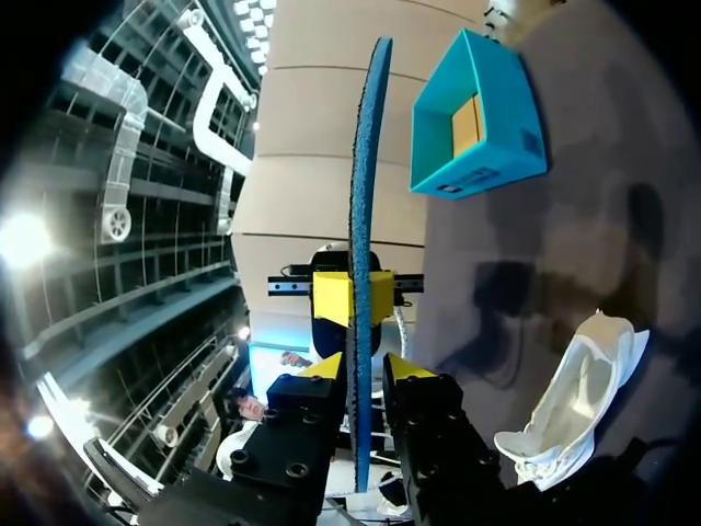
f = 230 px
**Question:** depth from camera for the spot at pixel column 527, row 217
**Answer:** 0.34 meters

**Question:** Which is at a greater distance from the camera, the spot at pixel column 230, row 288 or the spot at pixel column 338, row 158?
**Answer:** The spot at pixel column 230, row 288

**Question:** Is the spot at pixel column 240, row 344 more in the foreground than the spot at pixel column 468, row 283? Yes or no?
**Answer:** No

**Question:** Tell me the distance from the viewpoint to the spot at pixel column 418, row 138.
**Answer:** 0.59 meters

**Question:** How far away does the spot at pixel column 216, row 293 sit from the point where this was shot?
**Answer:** 5.31 meters

